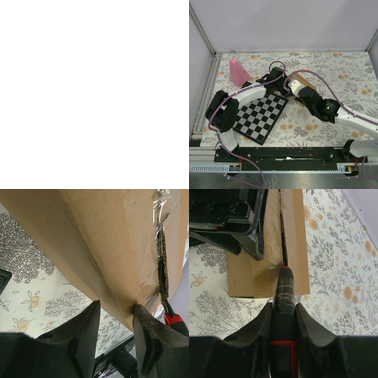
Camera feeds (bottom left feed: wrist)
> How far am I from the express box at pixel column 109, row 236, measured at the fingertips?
Roughly 79mm
